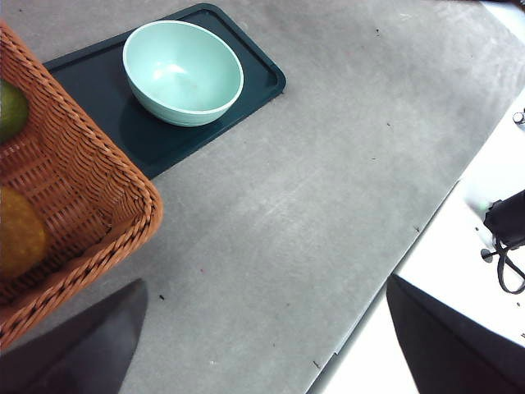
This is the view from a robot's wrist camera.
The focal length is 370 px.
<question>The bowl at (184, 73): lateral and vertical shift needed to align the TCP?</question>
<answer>left: 3.9 in / up: 2.1 in</answer>
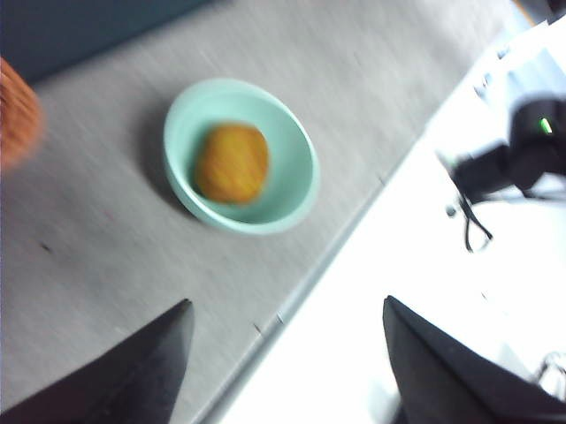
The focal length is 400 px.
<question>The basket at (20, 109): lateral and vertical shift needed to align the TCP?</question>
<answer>left: 5.8 in / up: 1.8 in</answer>
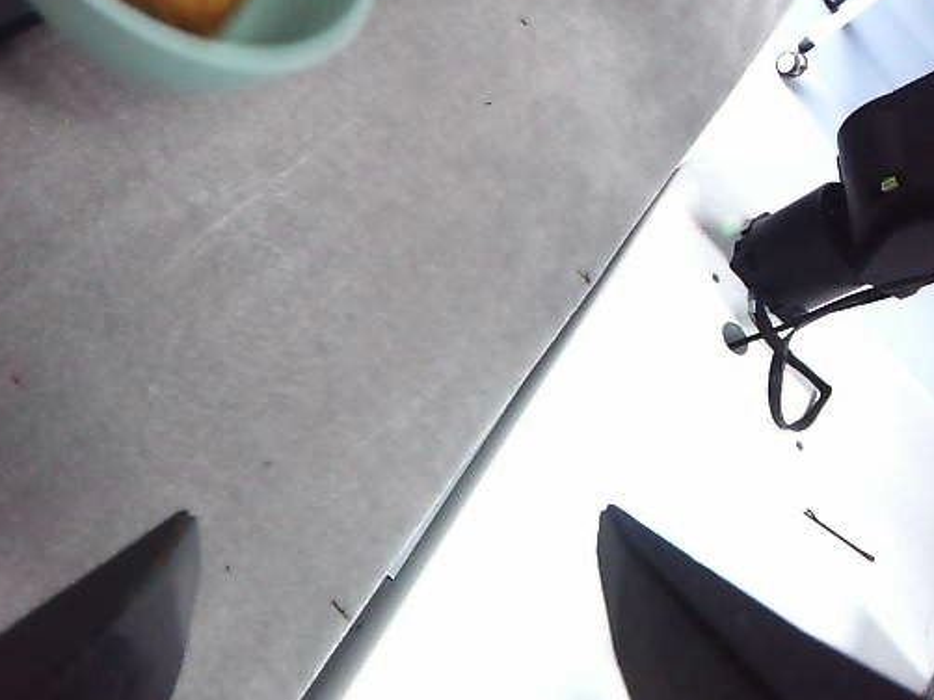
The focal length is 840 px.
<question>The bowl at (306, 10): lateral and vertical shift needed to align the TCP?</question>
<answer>left: 1.5 in / up: 2.8 in</answer>
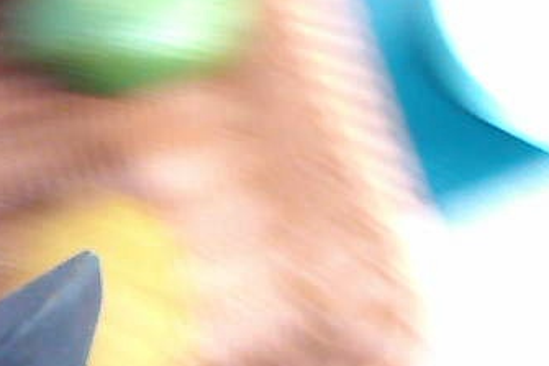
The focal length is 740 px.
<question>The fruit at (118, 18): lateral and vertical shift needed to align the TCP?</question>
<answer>left: 3.2 in / up: 0.0 in</answer>
